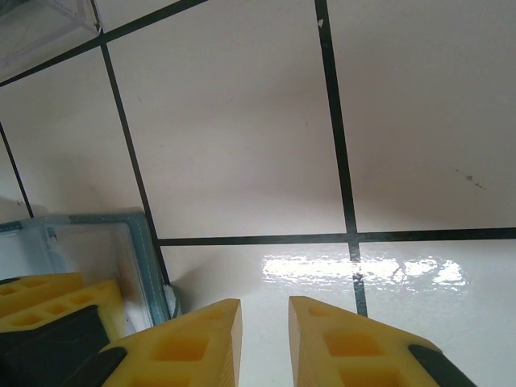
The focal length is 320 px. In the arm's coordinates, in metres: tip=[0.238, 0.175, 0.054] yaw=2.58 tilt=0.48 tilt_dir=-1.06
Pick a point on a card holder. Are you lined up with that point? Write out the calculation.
Card holder: at (149, 242)
Spot straight below the gripper: (308, 255)
Gap right in the picture: about -0.083 m
Gap up in the picture: about -0.005 m, after correcting for the viewing angle (in raw pixels, the point is above the landing spot)
Picture right, in the arm's axes = (cos(yaw), sin(yaw)) = (cos(2.58), sin(2.58)) = (-0.846, 0.533)
Picture up, in the arm's axes = (-sin(yaw), cos(yaw)) = (-0.533, -0.846)
Move = gap right * picture right + gap up * picture up = -0.083 * (-0.846, 0.533) + (-0.005) * (-0.533, -0.846) = (0.073, -0.040) m
Target = tip + move = (0.238, 0.175) + (0.073, -0.040) = (0.311, 0.135) m
Length of the move = sqrt(0.073^2 + (-0.040)^2) = 0.083 m
Lined up (within 0.02 m)? 0.083 >= 0.02, so no
